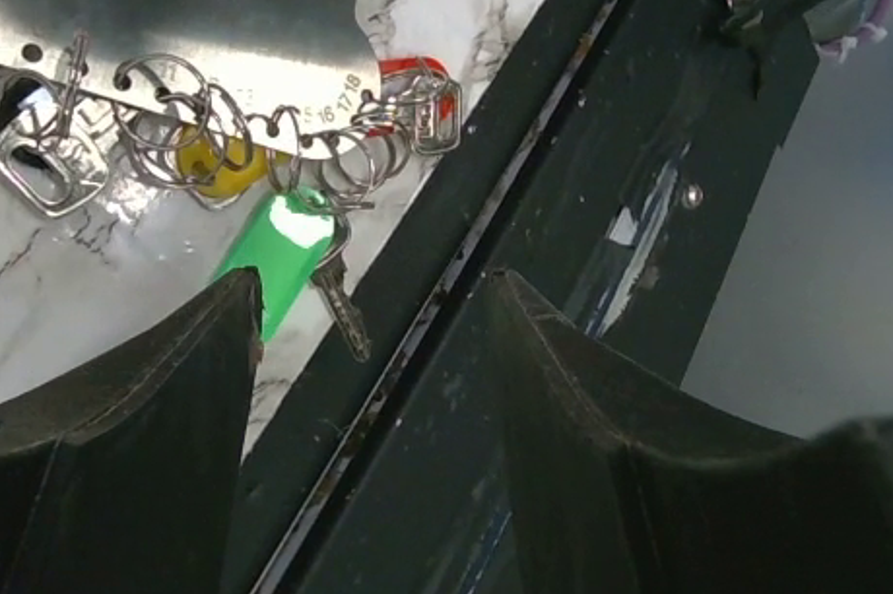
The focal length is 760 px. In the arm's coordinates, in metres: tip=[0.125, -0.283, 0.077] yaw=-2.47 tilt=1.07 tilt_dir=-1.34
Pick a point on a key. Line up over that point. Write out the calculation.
Key: at (329, 278)
Going straight down, the gripper lands at: (231, 271)
Error right in the picture ≈ 0.030 m
Error up in the picture ≈ -0.004 m
Picture right, in the arm's axes = (cos(yaw), sin(yaw)) = (cos(-2.47), sin(-2.47)) = (-0.783, -0.622)
Picture up, in the arm's axes = (-sin(yaw), cos(yaw)) = (0.622, -0.783)
Move = error right × picture right + error up × picture up = 0.030 × (-0.783, -0.622) + (-0.004) × (0.622, -0.783) = (-0.026, -0.016) m
Target = tip + move = (0.125, -0.283) + (-0.026, -0.016) = (0.099, -0.299) m
Distance to move = √((-0.026)² + (-0.016)²) = 0.031 m
Lined up to begin with (within 0.02 m)? 0.031 ≥ 0.02, so no
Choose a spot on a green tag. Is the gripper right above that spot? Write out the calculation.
Green tag: at (286, 239)
Going straight down, the gripper lands at: (231, 271)
Error right in the picture ≈ 0.013 m
Error up in the picture ≈ 0.008 m
Picture right, in the arm's axes = (cos(yaw), sin(yaw)) = (cos(-2.47), sin(-2.47)) = (-0.783, -0.622)
Picture up, in the arm's axes = (-sin(yaw), cos(yaw)) = (0.622, -0.783)
Move = error right × picture right + error up × picture up = 0.013 × (-0.783, -0.622) + 0.008 × (0.622, -0.783) = (-0.005, -0.014) m
Target = tip + move = (0.125, -0.283) + (-0.005, -0.014) = (0.120, -0.297) m
Distance to move = √((-0.005)² + (-0.014)²) = 0.015 m
Lined up (within 0.02 m)? 0.015 < 0.02, so yes
